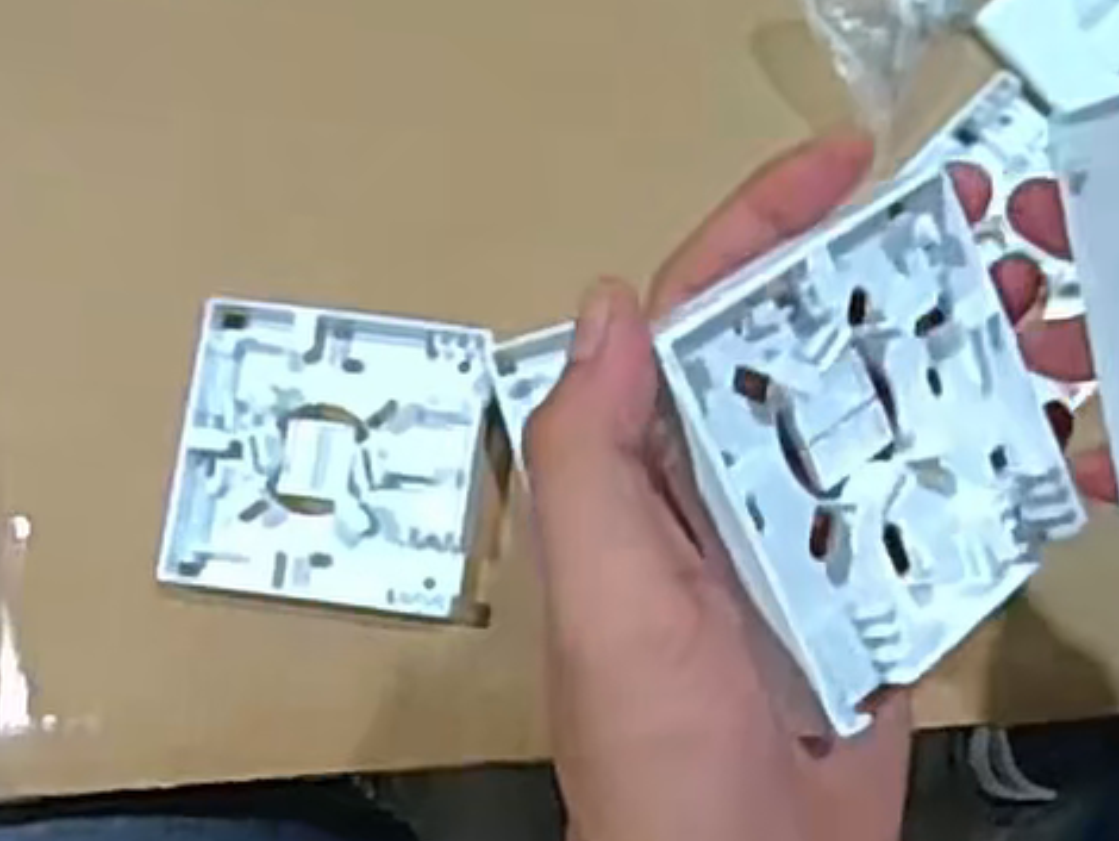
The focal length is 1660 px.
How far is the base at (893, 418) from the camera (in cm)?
33.7
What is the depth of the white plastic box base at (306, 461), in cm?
49.4
